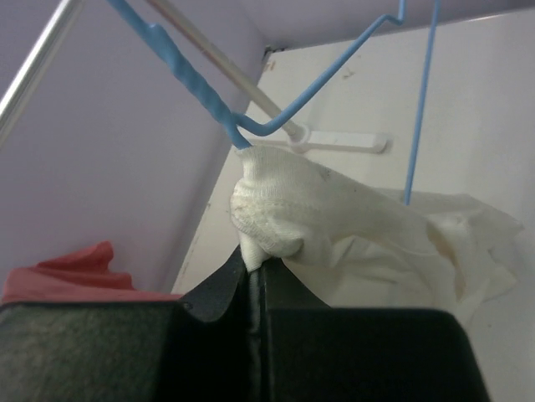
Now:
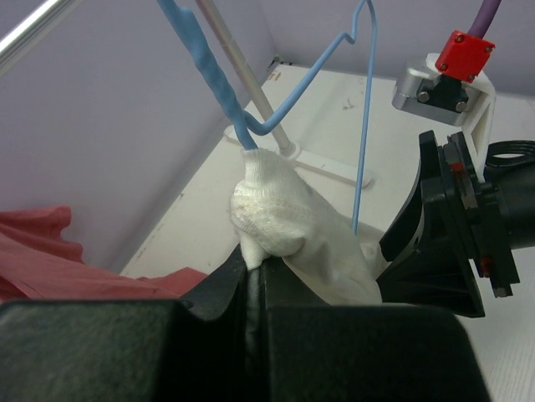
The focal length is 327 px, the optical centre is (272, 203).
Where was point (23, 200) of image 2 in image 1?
[68, 244]
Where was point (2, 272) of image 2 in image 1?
hidden
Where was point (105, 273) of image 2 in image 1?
[151, 294]
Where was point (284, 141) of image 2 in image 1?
[292, 127]
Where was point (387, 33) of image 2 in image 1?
out of view
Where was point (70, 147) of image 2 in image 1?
[96, 186]
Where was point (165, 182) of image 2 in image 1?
[191, 196]
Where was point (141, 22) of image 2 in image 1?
[129, 52]
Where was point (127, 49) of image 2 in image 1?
[122, 82]
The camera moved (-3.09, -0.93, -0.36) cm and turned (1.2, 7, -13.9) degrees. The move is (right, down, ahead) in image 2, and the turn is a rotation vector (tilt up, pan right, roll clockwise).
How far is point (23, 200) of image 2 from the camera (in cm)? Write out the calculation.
Match in image 1: (68, 244)
Lens distortion: small
Without the rotation = (68, 244) rotated by (-1.2, -7, 13.9) degrees = (2, 195)
Parallax in x = 2 - 23 = -21 px
Pixels from centre = 2 - 272 = -270 px
Depth = (focal length · move right - pixels from centre · move ahead) / parallax = (327 · (-3.09) - (-270) · (-0.36)) / (-21) = (-1010.43 - 97.2) / (-21) = -1107.63 / (-21) = 52.7 cm
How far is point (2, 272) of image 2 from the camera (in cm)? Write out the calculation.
Match in image 1: hidden, so can't triangulate
Estimated depth ≈ 34.0 cm
